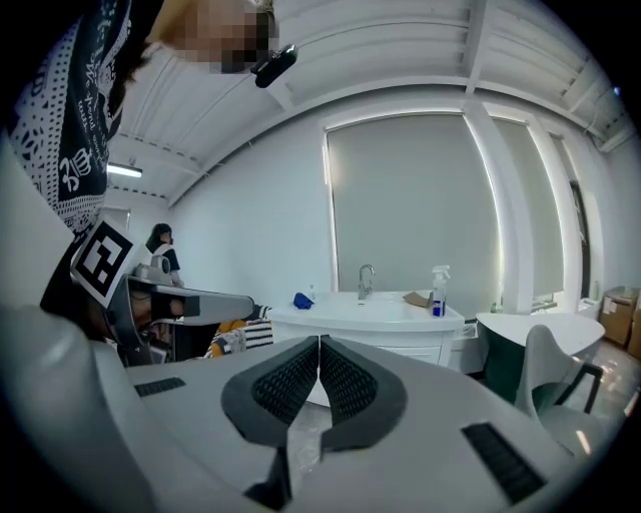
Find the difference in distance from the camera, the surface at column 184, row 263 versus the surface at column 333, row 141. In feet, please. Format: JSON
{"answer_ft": 3.5}
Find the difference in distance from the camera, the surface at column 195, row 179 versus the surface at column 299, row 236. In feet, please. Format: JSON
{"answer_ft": 2.5}
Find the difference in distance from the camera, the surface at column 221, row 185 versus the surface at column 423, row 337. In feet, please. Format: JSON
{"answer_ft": 4.5}
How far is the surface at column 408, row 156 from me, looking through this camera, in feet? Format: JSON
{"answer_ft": 3.7}
